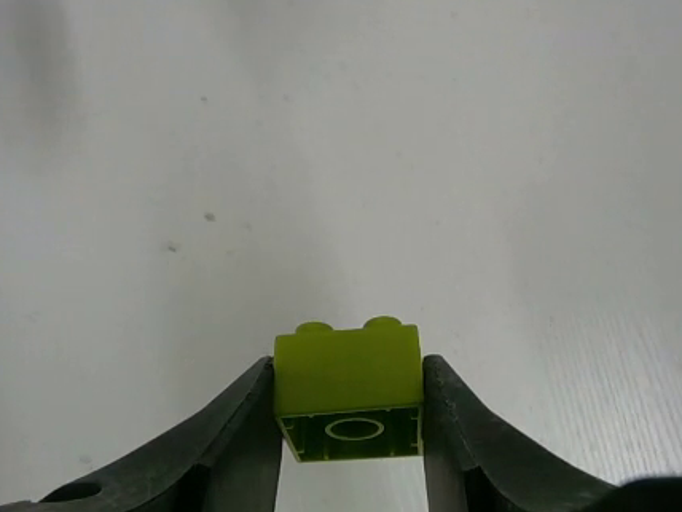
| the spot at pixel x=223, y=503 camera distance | 8.7 cm |
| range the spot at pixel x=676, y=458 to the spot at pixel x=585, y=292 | 8.6 cm |
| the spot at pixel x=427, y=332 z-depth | 30.8 cm |
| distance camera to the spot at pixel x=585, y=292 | 29.7 cm |
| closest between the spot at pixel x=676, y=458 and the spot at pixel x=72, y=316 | the spot at pixel x=676, y=458 |
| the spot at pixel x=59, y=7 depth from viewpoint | 39.4 cm |
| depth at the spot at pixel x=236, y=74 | 36.0 cm |
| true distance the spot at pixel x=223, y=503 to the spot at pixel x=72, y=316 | 29.1 cm |
